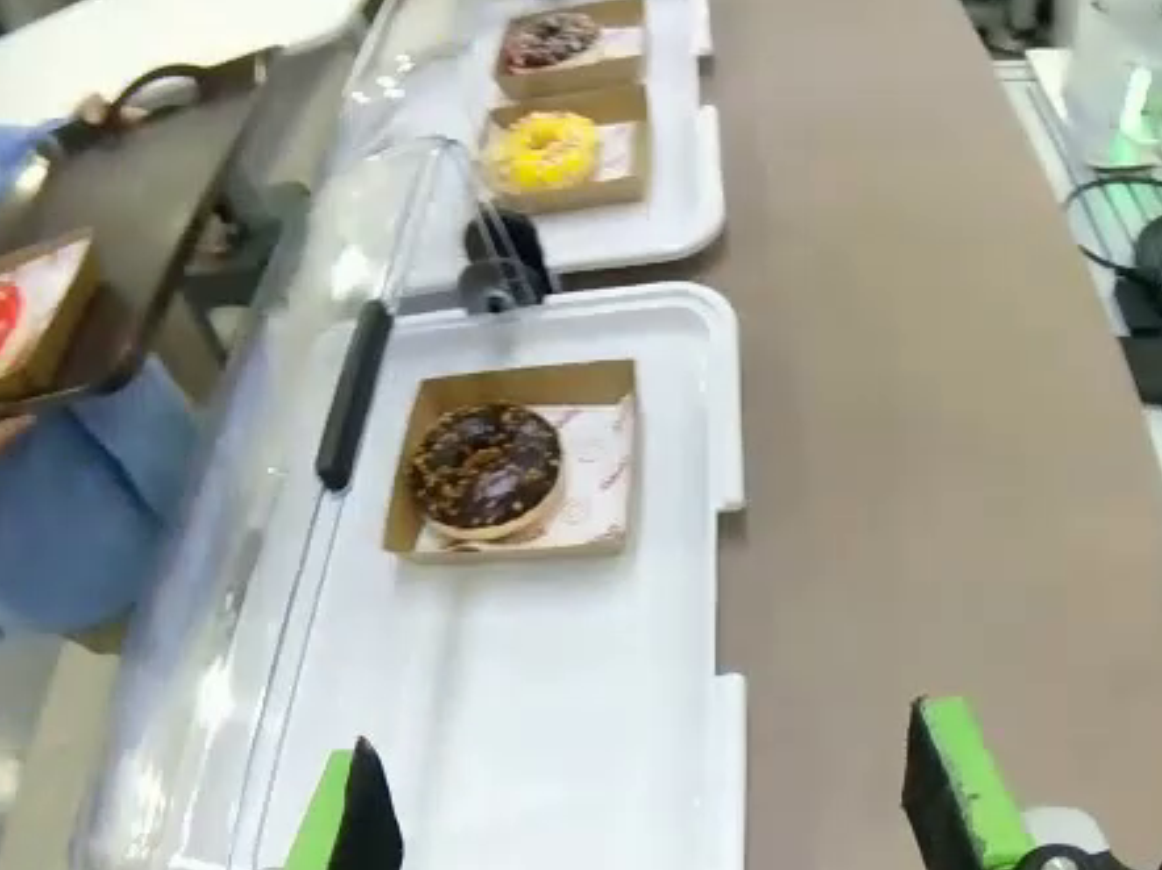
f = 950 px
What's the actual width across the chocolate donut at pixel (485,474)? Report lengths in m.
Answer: 0.091
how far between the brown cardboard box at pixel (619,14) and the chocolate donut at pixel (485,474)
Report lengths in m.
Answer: 0.579
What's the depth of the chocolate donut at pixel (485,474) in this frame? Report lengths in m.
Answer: 0.538
